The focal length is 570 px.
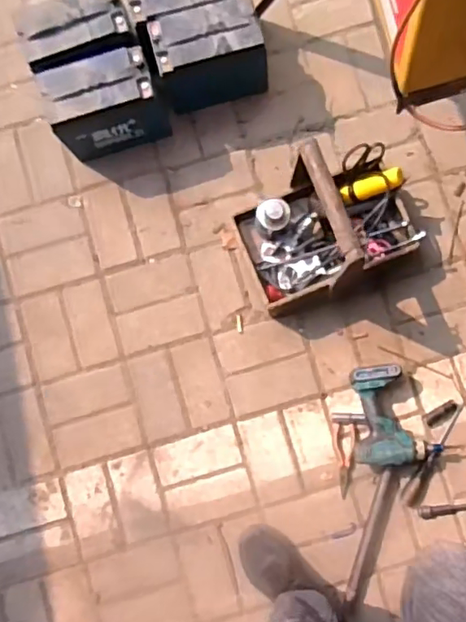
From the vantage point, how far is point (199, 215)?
128.2cm

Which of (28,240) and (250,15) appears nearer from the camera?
(250,15)

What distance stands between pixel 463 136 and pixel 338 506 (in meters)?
0.860

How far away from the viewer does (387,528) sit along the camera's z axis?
1.138 metres

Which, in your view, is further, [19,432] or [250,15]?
[19,432]

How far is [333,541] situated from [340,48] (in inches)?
42.65

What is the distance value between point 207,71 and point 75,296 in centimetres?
54.9

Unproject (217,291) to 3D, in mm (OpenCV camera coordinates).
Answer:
(-32, -41, 1253)

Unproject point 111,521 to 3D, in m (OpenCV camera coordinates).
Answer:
(-0.258, 0.450, 1.206)

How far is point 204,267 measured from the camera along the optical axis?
4.155 ft

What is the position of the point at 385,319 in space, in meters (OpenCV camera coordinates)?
(0.328, 0.020, 1.193)

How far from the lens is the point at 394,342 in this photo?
118.8cm

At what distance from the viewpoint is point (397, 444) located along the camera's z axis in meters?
1.099

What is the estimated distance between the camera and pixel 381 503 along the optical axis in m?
1.141

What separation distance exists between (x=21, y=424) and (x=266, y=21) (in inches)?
41.41

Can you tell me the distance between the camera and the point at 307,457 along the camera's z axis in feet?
3.871

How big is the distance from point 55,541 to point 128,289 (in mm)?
558

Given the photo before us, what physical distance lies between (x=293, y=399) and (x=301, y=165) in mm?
463

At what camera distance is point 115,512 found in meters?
1.205

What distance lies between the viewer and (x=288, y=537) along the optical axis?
1154mm
